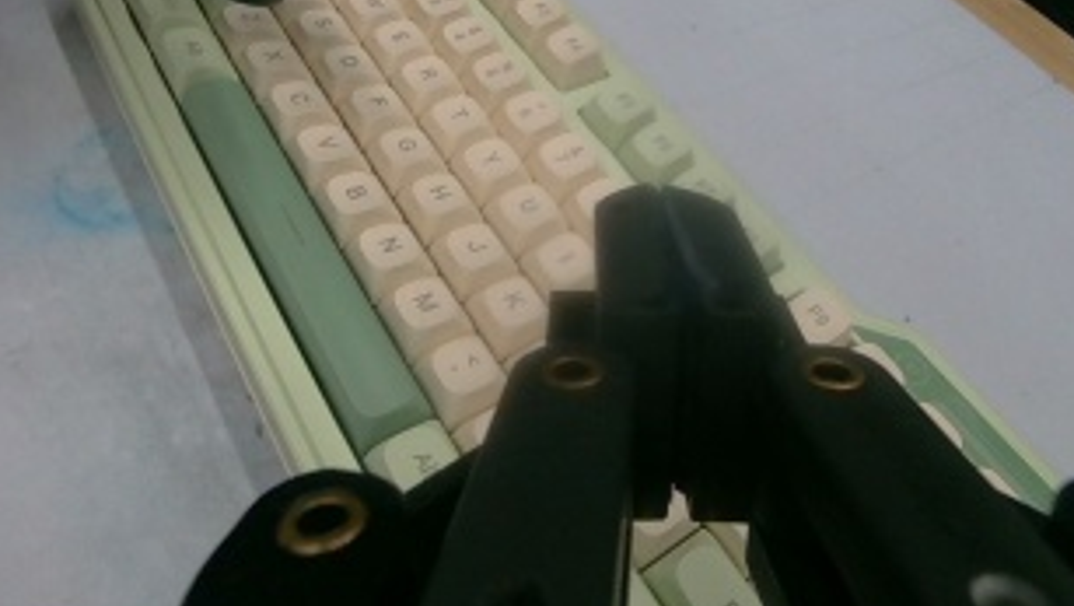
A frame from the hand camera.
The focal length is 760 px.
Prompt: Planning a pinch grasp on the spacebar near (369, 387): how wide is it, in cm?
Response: 1.7 centimeters

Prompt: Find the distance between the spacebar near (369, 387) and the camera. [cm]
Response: 16.6 centimeters

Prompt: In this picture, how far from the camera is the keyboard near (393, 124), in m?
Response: 0.215 meters

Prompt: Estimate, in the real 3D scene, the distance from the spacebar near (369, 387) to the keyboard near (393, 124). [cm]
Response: 8.1 centimeters

